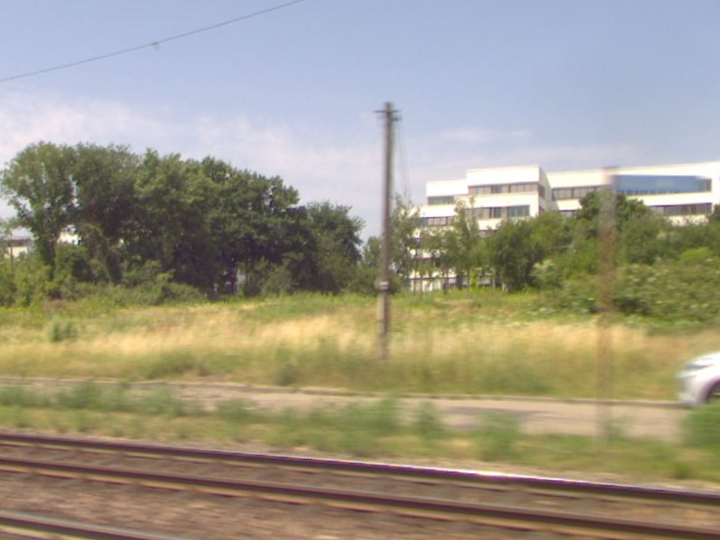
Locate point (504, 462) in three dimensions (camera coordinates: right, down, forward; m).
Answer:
(1.47, 1.93, 10.31)

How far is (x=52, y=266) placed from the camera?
68.3 m

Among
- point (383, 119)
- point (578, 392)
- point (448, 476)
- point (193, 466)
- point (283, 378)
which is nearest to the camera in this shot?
point (448, 476)

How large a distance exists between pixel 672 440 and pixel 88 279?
213 ft

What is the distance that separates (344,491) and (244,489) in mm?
1018

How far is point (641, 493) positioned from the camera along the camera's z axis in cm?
876

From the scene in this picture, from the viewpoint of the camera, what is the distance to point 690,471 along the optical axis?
9561 millimetres

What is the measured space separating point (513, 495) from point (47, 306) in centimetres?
5225

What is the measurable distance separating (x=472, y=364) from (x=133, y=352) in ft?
26.6

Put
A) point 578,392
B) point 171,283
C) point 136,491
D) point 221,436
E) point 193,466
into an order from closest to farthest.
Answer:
point 136,491, point 193,466, point 221,436, point 578,392, point 171,283

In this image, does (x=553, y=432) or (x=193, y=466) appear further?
(x=553, y=432)

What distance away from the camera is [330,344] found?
816 inches

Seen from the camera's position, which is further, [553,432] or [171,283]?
[171,283]

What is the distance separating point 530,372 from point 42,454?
33.0ft

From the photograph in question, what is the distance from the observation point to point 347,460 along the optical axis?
10608 millimetres

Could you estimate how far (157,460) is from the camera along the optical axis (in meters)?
10.7

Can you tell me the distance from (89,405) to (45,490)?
5.13 meters

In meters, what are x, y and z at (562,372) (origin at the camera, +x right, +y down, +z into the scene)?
(3.67, 1.84, 18.55)

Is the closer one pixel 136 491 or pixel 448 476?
pixel 136 491

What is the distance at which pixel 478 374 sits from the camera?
60.7 feet

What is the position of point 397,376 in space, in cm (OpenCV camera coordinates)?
(69, 199, 1888)

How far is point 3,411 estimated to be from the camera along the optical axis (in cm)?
1344

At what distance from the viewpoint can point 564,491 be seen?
902 centimetres
